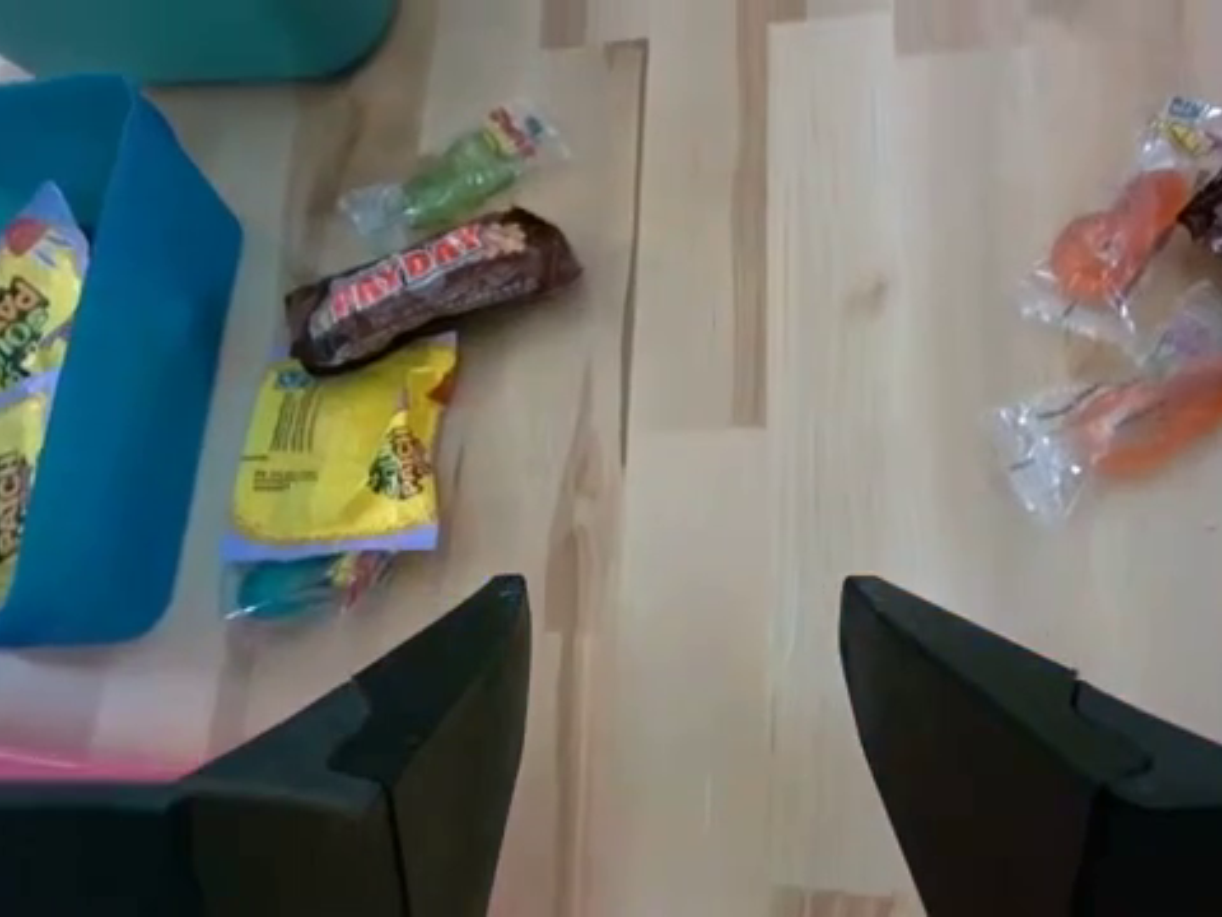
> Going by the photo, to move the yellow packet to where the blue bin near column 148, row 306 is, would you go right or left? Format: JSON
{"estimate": "left"}
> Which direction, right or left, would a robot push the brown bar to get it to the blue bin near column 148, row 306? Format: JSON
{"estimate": "left"}
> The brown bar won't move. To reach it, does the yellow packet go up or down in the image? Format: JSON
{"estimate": "up"}
